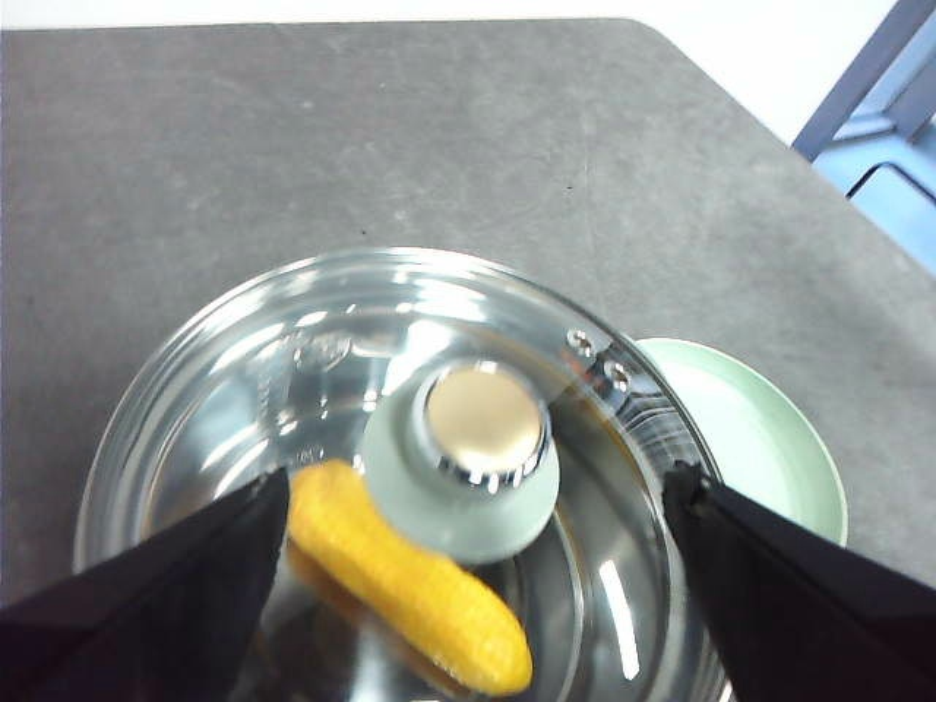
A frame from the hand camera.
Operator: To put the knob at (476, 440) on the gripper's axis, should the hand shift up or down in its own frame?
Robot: down
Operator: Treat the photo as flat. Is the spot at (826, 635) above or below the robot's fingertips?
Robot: Below
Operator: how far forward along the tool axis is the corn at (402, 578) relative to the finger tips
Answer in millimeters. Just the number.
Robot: 114
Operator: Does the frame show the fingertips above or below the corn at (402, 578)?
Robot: Above
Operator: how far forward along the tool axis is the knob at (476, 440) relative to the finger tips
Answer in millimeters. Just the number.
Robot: 68
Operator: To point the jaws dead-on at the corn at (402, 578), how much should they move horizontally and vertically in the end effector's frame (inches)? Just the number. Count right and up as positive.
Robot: -1.3, -4.6
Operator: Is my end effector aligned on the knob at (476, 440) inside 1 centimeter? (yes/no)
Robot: No
